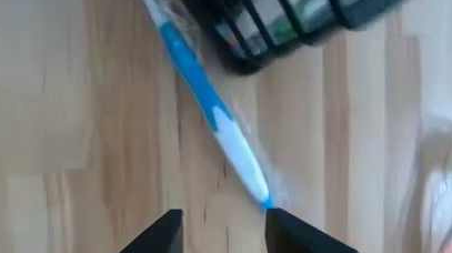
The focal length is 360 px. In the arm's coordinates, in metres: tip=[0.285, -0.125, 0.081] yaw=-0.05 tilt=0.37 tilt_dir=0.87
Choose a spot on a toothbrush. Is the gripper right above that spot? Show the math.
Toothbrush: at (234, 144)
Spot straight below the gripper: (178, 183)
Gap right in the picture ~ 0.029 m
Gap up in the picture ~ 0.020 m
Picture right, in the arm's axes = (cos(yaw), sin(yaw)) = (cos(-0.05), sin(-0.05)) = (0.999, -0.050)
Picture up, in the arm's axes = (-sin(yaw), cos(yaw)) = (0.050, 0.999)
Move = gap right * picture right + gap up * picture up = 0.029 * (0.999, -0.050) + 0.020 * (0.050, 0.999) = (0.030, 0.019) m
Goal = tip + move = (0.285, -0.125) + (0.030, 0.019) = (0.315, -0.106) m
Length of the move = sqrt(0.030**2 + 0.019**2) = 0.036 m
Lined up (within 0.02 m)? 0.036 >= 0.02, so no
